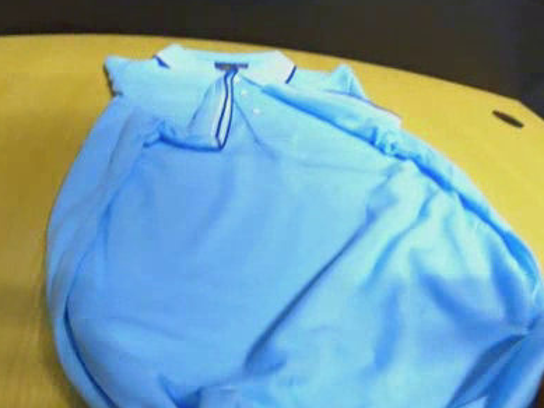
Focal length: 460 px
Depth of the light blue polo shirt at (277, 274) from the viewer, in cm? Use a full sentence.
The photo places the light blue polo shirt at (277, 274) at a depth of 22.5 centimeters.
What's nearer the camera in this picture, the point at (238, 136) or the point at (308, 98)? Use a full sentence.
Measured from the camera, the closer of the point at (238, 136) and the point at (308, 98) is the point at (238, 136).
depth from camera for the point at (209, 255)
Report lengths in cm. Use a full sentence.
The point at (209, 255) is at a depth of 22.9 centimeters.
